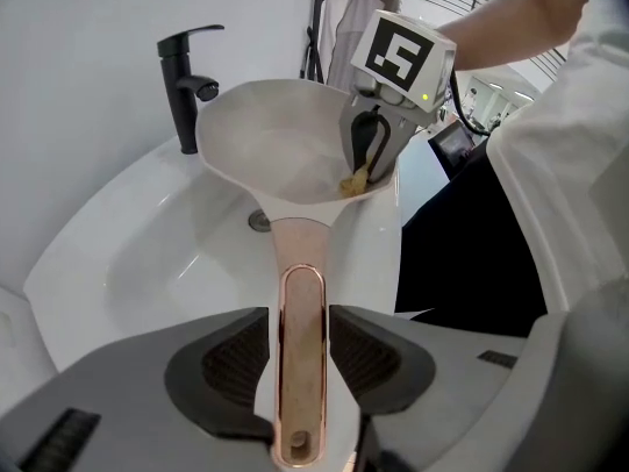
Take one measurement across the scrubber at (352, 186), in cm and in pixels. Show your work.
True span ≈ 4.3 cm
Endpoints: (342, 194), (367, 176)
Span in pixels = √((367 − 342)² + (194 − 176)²) = 31 px
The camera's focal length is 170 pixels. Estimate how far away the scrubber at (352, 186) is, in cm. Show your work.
Depth = focal length × true span ÷ span in pixels = 170 × 4.3 ÷ 31 = 23.6 cm
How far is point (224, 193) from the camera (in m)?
0.307
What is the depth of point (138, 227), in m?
0.168
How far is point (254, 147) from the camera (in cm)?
30.5
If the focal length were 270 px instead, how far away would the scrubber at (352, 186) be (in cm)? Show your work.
Depth = focal length × true span ÷ span in pixels = 270 × 4.3 ÷ 31 = 37.5 cm
